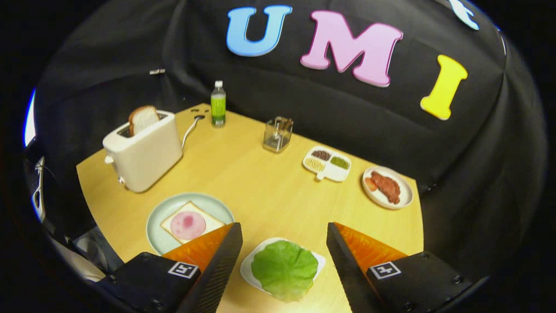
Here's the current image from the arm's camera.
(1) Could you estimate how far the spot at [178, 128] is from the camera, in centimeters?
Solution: 70.0
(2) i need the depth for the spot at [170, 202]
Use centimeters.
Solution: 35.7
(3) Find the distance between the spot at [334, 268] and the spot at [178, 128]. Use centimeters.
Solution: 79.9
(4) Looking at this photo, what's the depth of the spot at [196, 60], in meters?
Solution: 0.814
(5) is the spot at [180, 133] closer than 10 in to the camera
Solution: no
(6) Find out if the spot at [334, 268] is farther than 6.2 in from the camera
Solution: yes
